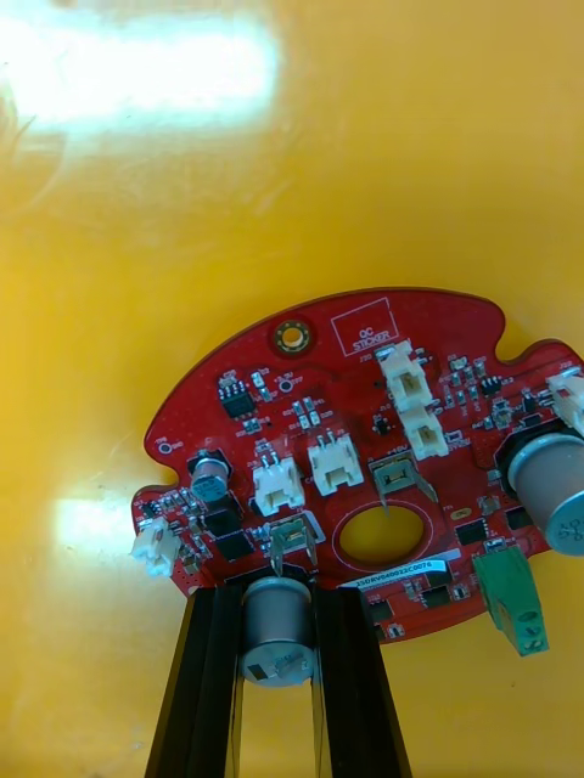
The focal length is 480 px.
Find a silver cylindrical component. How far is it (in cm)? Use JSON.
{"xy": [278, 625], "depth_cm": 9.0}
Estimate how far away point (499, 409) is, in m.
0.087
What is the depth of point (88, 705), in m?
0.126
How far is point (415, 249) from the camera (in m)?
0.086
